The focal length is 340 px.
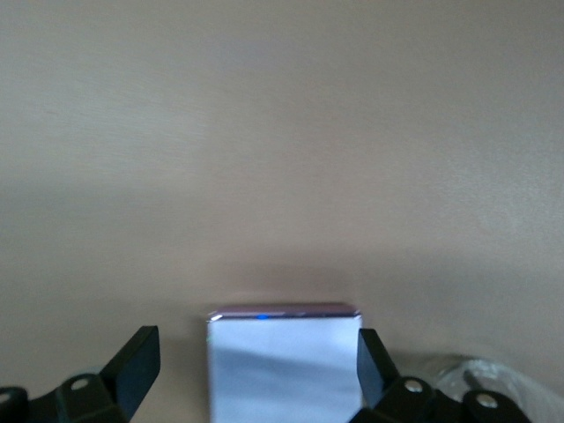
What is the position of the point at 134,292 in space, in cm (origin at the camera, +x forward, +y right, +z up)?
(18.3, -8.1, -4.3)

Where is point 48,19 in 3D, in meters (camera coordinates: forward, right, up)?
(0.176, -0.123, 0.101)

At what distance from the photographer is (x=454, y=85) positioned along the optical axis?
17.5cm

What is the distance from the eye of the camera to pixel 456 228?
0.585 feet

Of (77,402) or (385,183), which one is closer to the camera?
(77,402)

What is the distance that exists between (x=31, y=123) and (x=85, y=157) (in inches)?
1.32

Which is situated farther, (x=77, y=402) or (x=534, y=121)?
(x=534, y=121)

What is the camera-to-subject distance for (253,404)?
0.583ft

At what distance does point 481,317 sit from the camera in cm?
18.0

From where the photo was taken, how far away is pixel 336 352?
17.6cm

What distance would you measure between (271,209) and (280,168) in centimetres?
2.2

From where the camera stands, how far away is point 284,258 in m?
0.181

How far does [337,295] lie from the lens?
182 millimetres

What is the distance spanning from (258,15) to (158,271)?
14.4cm

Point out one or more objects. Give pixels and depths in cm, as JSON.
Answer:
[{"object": "phone", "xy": [284, 366], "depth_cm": 17.6}]

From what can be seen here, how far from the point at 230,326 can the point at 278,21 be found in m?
0.160

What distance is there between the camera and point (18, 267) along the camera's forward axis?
0.599 ft
